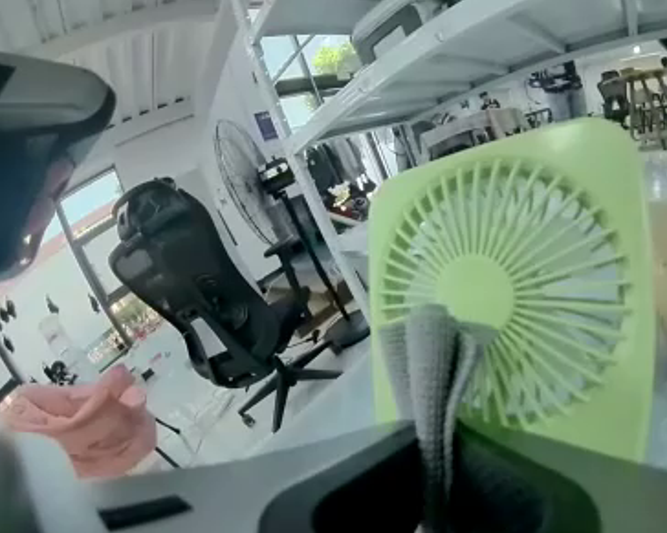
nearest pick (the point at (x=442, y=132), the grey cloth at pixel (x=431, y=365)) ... The grey cloth at pixel (x=431, y=365).
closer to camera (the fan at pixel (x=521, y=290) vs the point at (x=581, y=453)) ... The point at (x=581, y=453).
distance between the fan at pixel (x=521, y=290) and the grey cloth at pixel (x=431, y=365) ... 4.3 centimetres.
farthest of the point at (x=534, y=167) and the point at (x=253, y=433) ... The point at (x=253, y=433).
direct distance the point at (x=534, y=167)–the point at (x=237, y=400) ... 206.3 centimetres.
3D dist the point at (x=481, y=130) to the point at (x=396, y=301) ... 220.6 centimetres.
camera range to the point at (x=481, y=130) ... 176.7 centimetres.
